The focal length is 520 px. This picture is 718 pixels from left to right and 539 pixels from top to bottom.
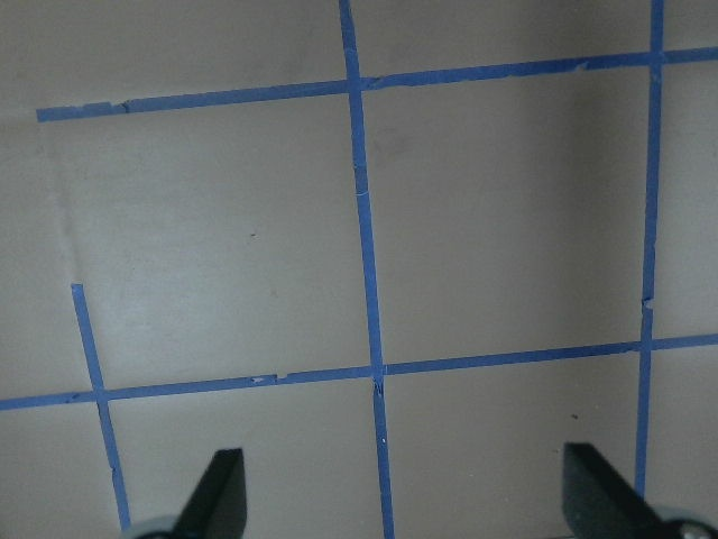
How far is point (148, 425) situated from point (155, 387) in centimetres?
3.8

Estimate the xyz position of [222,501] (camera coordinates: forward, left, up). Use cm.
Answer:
(12.3, 3.3, -5.5)

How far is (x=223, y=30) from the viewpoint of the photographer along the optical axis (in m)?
0.397

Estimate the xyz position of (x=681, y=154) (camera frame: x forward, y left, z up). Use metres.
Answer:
(0.425, -0.261, 0.094)

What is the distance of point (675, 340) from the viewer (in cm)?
46.2

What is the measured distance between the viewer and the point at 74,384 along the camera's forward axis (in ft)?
1.510

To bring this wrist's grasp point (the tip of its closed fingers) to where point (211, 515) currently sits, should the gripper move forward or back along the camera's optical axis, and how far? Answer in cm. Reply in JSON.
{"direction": "back", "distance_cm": 4.5}

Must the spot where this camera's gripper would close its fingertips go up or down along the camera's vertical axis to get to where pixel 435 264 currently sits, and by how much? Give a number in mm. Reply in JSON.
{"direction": "up", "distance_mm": 62}

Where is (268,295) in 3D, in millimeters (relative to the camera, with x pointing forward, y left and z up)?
(446, 79, -22)

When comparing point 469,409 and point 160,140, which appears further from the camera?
point 469,409

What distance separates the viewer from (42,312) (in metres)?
0.445

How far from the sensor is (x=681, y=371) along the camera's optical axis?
0.469 m

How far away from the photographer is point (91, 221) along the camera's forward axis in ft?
1.405

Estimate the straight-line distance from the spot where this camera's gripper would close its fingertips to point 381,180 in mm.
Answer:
296

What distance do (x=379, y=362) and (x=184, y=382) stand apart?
17.4 centimetres

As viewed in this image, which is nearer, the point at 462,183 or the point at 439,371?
the point at 462,183

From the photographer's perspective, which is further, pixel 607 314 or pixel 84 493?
pixel 84 493

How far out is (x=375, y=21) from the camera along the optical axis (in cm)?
39.8

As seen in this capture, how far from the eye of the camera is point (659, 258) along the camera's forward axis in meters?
0.445

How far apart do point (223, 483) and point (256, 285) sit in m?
0.325

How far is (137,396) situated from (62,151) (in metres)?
0.217

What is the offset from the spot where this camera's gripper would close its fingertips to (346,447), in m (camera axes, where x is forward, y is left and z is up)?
(0.320, 0.026, -0.106)

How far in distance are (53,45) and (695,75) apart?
19.71 inches

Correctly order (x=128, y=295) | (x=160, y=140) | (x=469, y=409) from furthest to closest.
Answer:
(x=469, y=409)
(x=128, y=295)
(x=160, y=140)

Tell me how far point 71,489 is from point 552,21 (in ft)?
1.907

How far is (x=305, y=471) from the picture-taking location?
484mm

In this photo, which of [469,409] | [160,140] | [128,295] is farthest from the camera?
[469,409]
